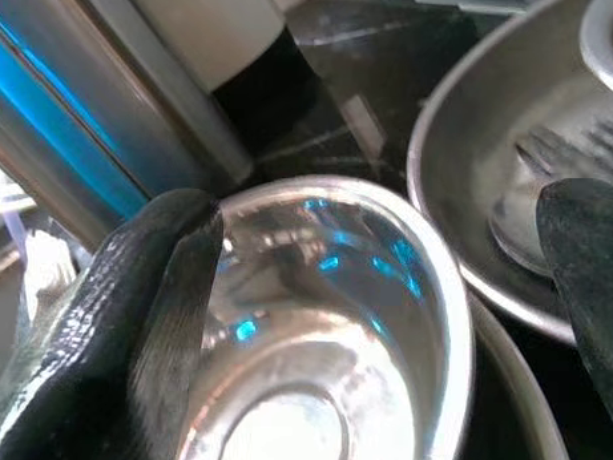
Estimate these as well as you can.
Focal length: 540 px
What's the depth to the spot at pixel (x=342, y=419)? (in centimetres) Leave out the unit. 15
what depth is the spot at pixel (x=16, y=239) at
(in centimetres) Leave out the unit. 40
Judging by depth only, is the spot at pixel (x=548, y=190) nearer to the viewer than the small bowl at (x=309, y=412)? Yes.
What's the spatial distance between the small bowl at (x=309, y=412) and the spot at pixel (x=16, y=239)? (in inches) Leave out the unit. 13
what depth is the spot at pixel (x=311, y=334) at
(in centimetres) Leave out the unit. 17
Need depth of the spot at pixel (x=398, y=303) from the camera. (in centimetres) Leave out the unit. 14
